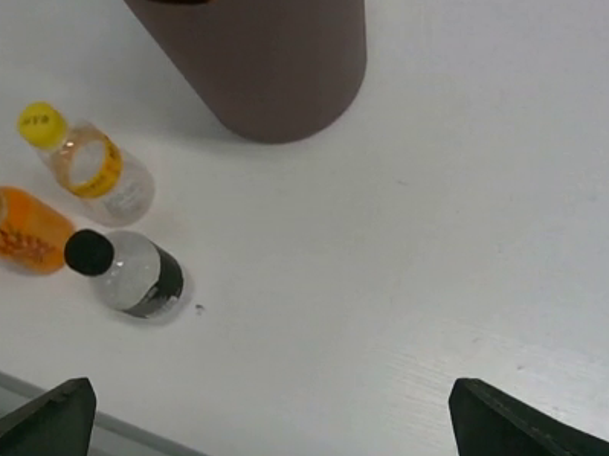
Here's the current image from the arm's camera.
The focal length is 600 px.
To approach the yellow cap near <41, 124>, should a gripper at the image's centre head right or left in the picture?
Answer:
left
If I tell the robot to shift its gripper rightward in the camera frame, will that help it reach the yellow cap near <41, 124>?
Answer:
no
